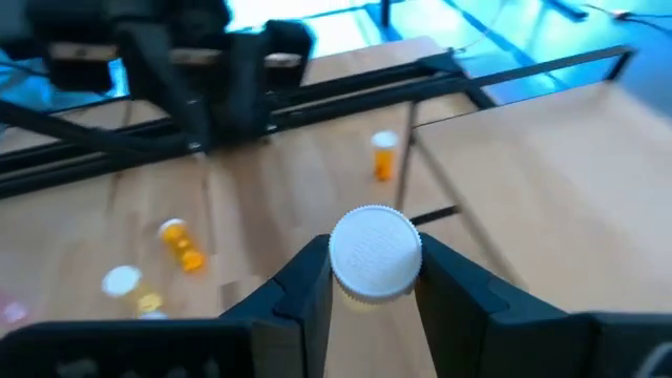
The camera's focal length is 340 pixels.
sensor-to-point at (456, 225) distance	397 millimeters.
distance camera to the white cap @ (375, 250)	93 millimeters.
the point at (635, 236) observed depth	209 millimeters.
the point at (310, 204) camera distance	426 millimeters.
camera depth of the point at (610, 91)	302 millimeters.
est. distance the white cap @ (375, 250) to the point at (531, 280)	147 millimeters.
